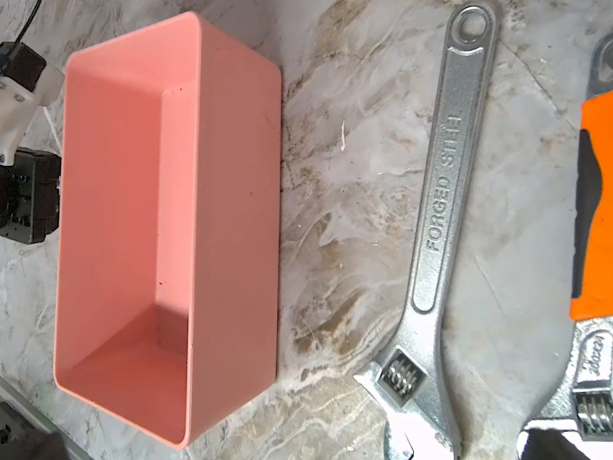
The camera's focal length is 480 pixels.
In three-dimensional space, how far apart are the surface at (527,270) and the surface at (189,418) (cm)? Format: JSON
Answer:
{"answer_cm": 19.3}
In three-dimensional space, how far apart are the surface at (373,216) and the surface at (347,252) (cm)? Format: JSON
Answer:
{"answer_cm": 2.8}
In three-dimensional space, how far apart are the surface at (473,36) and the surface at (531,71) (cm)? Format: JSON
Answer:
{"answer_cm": 3.5}
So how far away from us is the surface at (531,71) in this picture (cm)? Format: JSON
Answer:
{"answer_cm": 23.8}
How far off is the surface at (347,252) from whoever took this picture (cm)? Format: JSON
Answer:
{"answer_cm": 30.7}
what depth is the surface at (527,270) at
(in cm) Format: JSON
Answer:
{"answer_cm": 24.5}
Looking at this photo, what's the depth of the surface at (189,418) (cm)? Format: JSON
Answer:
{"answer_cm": 27.4}
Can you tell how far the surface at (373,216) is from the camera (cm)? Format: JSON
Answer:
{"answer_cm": 29.5}
